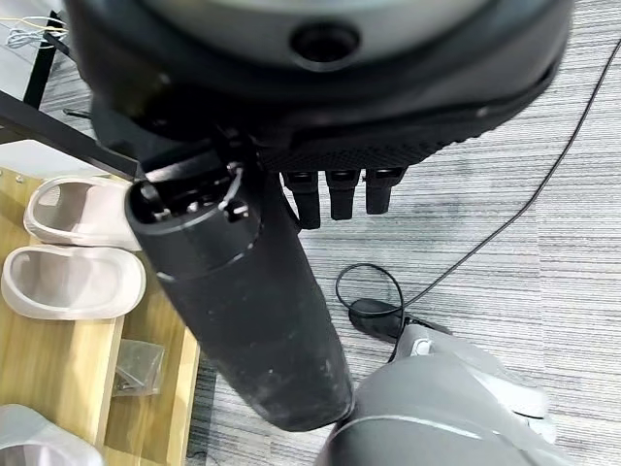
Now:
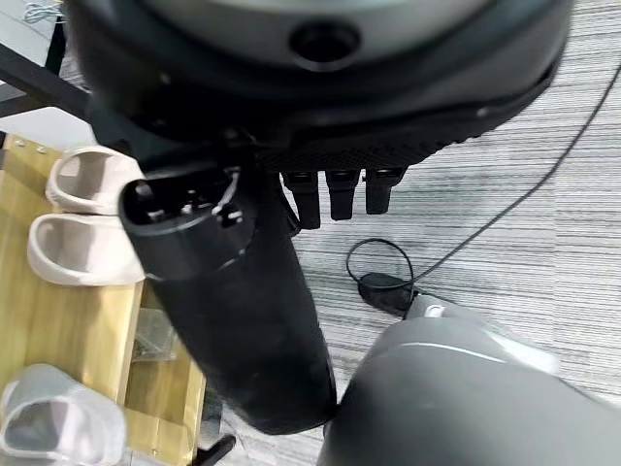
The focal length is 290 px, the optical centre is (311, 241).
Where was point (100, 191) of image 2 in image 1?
[81, 222]
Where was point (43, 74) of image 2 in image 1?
[21, 108]
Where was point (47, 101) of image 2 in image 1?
[25, 134]
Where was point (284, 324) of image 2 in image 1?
moved
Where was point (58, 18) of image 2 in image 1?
[42, 44]
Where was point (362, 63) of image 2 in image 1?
on the gripper
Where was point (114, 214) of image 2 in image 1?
[96, 246]
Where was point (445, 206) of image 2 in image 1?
[432, 231]
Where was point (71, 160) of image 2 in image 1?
[51, 189]
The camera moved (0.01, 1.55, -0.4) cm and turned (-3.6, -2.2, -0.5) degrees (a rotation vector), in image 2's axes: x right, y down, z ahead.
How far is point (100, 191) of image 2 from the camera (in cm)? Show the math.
In image 1: (81, 222)
Lens distortion: small
Corrected for the turn = (81, 222) rotated by (3.6, 2.2, 0.5) degrees = (98, 202)
Shift in y = 202 - 191 = 11 px
Pixels from centre = 202 - 241 = -39 px
Depth = (focal length * move down - pixels from centre * move ahead) / shift = (290 * 1.55 - (-39) * (-0.4)) / 11 = (449.5 - 15.6) / 11 = 433.9 / 11 = 39.4 cm
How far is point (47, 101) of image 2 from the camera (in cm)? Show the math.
In image 1: (25, 134)
Lens distortion: small
Corrected for the turn = (25, 134) rotated by (3.6, 2.2, 0.5) degrees = (40, 115)
Shift in y = 115 - 101 = 14 px
Pixels from centre = 115 - 241 = -126 px
Depth = (focal length * move down - pixels from centre * move ahead) / shift = (290 * 1.55 - (-126) * (-0.4)) / 14 = (449.5 - 50.4) / 14 = 399.1 / 14 = 28.5 cm
